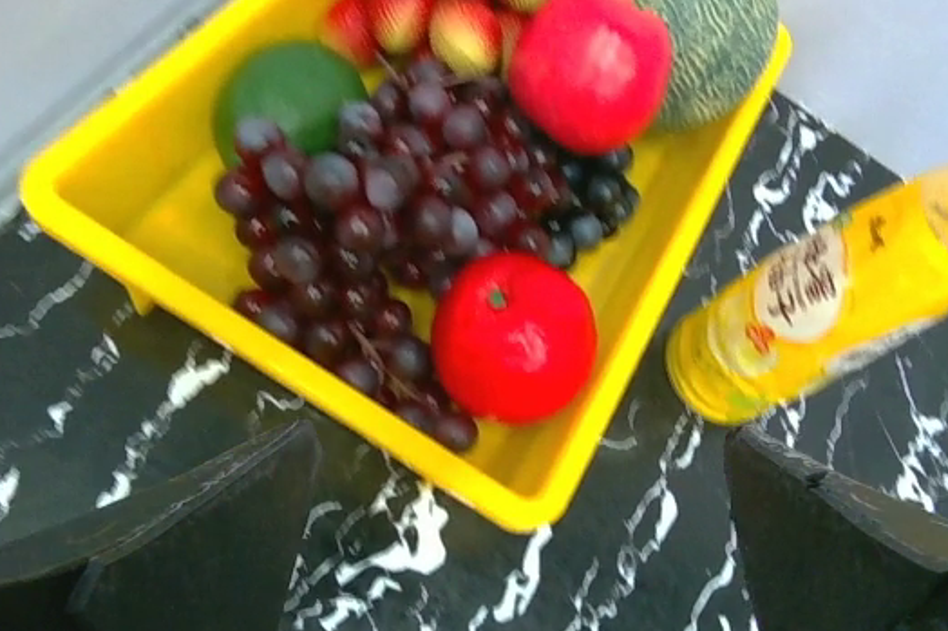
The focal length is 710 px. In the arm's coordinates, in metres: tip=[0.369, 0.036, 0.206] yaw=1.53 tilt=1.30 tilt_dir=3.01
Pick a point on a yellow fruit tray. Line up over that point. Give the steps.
Yellow fruit tray: pixel (122, 188)
Going straight down, the gripper lands at: (380, 558)
Gap right in the picture ~ -0.132 m
Gap up in the picture ~ 0.143 m
Picture right, in the arm's axes = (cos(yaw), sin(yaw)) = (cos(1.53), sin(1.53)) = (0.041, 0.999)
Picture up, in the arm's axes = (-sin(yaw), cos(yaw)) = (-0.999, 0.041)
Move = gap right * picture right + gap up * picture up = -0.132 * (0.041, 0.999) + 0.143 * (-0.999, 0.041) = (-0.148, -0.126) m
Goal = tip + move = (0.369, 0.036) + (-0.148, -0.126) = (0.221, -0.090) m
Length of the move = sqrt((-0.148)**2 + (-0.126)**2) = 0.194 m
Lined up before moving (within 0.02 m)? 0.194 >= 0.02, so no
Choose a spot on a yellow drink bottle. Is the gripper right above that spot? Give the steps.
Yellow drink bottle: pixel (887, 270)
Going straight down, the gripper lands at: (380, 558)
Gap right in the picture ~ 0.162 m
Gap up in the picture ~ 0.098 m
Picture right, in the arm's axes = (cos(yaw), sin(yaw)) = (cos(1.53), sin(1.53)) = (0.041, 0.999)
Picture up, in the arm's axes = (-sin(yaw), cos(yaw)) = (-0.999, 0.041)
Move = gap right * picture right + gap up * picture up = 0.162 * (0.041, 0.999) + 0.098 * (-0.999, 0.041) = (-0.091, 0.166) m
Goal = tip + move = (0.369, 0.036) + (-0.091, 0.166) = (0.278, 0.202) m
Length of the move = sqrt((-0.091)**2 + 0.166**2) = 0.189 m
Lined up (within 0.02 m)? 0.189 >= 0.02, so no
